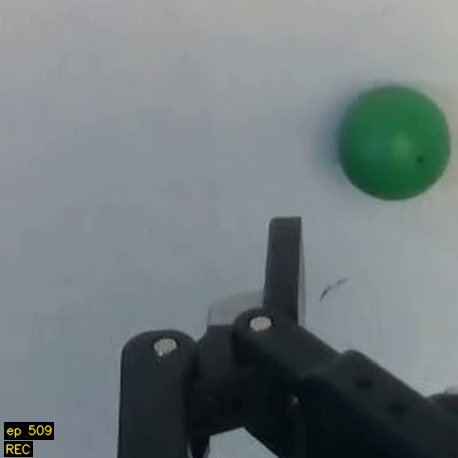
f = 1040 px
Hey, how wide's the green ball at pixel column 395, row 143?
0.042 metres.
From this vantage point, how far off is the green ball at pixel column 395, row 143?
0.389 metres.
